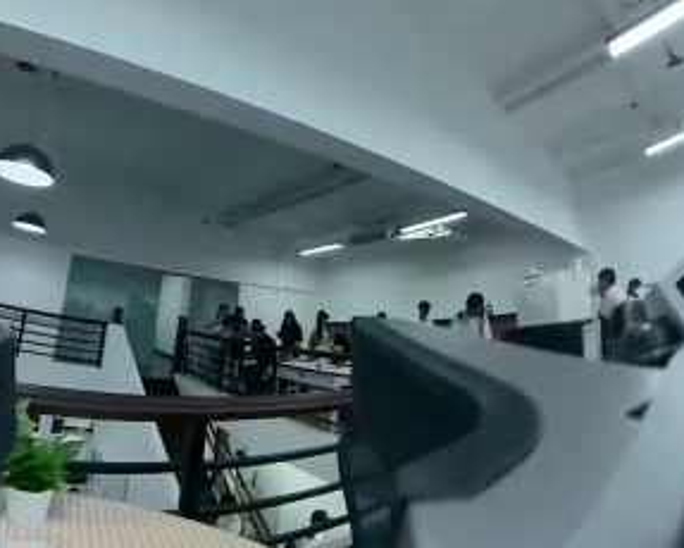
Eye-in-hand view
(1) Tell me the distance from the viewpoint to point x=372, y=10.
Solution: 235.5cm
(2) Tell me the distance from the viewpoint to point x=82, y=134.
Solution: 348.1cm
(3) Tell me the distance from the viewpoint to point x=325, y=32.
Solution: 189.1cm
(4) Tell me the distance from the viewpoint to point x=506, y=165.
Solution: 350.2cm
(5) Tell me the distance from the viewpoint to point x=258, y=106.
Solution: 139.8cm
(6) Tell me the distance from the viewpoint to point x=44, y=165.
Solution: 189.7cm
